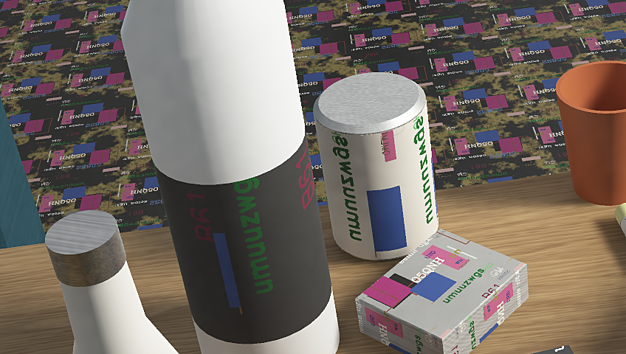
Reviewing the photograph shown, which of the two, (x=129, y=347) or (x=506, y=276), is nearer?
(x=129, y=347)

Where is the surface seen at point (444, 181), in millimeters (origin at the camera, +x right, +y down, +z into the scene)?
(235, 7, 2184)

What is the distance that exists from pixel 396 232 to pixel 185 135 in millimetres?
219

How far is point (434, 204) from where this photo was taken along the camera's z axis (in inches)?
32.74

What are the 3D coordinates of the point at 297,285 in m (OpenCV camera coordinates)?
(-0.009, 0.063, 0.709)

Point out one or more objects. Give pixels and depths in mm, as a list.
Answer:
- box (443, 297): 748 mm

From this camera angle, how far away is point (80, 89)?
2656 mm

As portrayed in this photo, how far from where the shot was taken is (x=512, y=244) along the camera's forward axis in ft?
2.716

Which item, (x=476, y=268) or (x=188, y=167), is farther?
(x=476, y=268)

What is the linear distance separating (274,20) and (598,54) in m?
1.945

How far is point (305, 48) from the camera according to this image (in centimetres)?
266.9

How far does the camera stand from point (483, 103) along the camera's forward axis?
7.811 feet

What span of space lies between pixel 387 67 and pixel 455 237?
1.776 meters

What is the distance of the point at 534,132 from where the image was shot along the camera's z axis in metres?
2.273

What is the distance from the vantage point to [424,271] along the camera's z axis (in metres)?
0.772

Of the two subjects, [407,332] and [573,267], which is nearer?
[407,332]

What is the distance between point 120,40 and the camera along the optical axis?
2.824 meters

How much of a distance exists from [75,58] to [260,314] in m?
2.163
